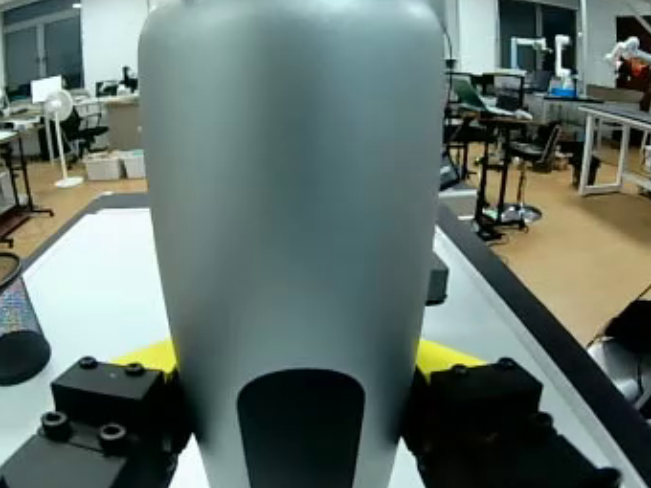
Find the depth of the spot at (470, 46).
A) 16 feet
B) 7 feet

A

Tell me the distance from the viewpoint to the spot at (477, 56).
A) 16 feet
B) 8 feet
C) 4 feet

A

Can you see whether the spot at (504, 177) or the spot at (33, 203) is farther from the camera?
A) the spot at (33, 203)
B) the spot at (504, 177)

A

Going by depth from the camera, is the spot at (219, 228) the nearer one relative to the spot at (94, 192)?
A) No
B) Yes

B

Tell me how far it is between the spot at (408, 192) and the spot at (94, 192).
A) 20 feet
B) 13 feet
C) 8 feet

B

